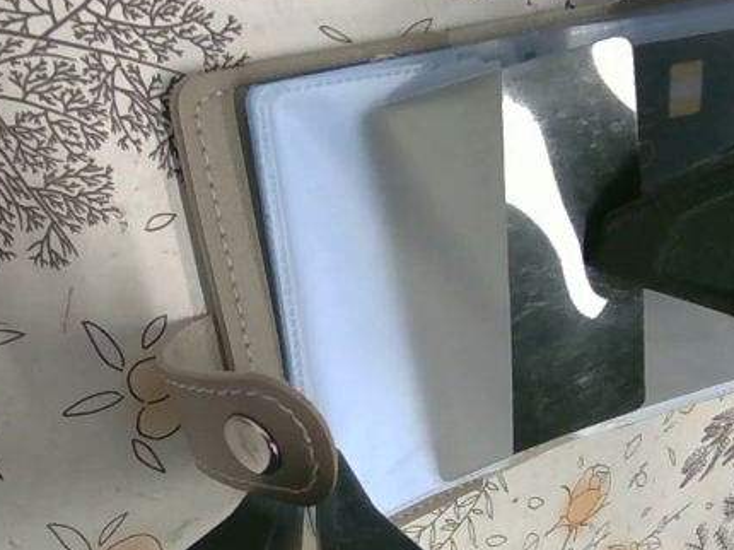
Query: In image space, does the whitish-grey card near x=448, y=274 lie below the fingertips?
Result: no
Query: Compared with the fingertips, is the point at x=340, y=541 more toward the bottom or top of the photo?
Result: bottom
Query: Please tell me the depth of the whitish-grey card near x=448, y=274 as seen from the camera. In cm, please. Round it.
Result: 15
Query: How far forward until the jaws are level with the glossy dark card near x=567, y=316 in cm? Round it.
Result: 3
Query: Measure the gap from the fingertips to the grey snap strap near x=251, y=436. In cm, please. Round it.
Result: 3
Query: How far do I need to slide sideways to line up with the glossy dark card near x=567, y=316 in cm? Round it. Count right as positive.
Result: 6
